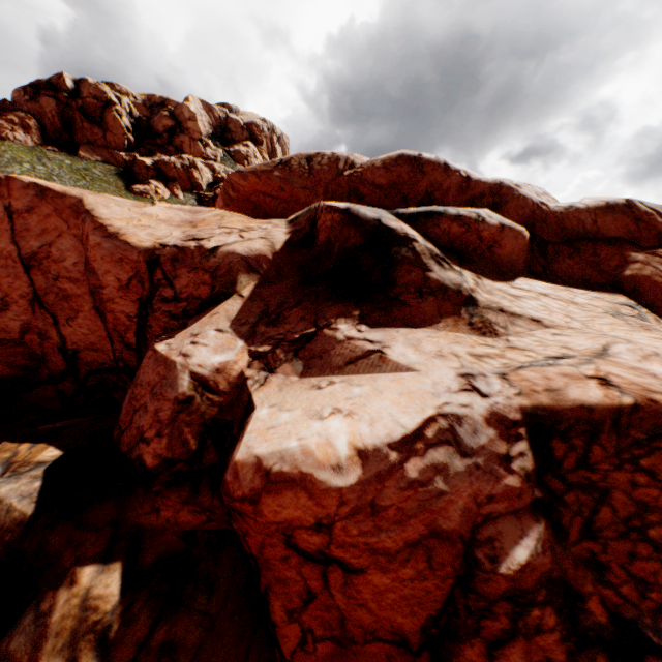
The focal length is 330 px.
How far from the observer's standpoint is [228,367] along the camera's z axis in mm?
10969

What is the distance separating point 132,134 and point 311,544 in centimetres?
7598

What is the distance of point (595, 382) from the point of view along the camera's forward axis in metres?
8.19

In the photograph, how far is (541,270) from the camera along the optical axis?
58.0 feet

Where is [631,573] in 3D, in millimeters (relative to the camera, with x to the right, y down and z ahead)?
(5631, 4546, 6203)

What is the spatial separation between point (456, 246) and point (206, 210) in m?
14.1

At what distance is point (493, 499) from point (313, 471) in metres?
3.76

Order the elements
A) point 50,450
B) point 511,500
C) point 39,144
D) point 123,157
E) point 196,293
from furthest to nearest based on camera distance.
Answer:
point 123,157
point 39,144
point 196,293
point 50,450
point 511,500

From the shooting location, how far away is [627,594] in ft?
20.0

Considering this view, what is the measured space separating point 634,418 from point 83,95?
7566 cm

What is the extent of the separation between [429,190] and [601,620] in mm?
18551

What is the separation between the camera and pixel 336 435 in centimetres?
741

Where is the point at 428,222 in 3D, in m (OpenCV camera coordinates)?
(4.79, -5.30, 16.23)

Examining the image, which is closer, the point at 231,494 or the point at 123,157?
the point at 231,494

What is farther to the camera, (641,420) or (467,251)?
(467,251)

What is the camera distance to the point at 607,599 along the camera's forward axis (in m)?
6.14

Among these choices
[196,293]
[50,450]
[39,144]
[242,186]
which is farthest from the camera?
[39,144]

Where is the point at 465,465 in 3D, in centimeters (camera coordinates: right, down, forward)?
(287, 287, 703)

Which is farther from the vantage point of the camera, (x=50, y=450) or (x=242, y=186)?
(x=242, y=186)

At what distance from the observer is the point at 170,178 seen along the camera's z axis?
2235 inches

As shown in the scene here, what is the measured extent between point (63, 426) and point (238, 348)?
22.2 feet

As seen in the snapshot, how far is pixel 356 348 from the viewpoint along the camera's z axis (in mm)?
11336

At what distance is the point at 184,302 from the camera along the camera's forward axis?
1422cm
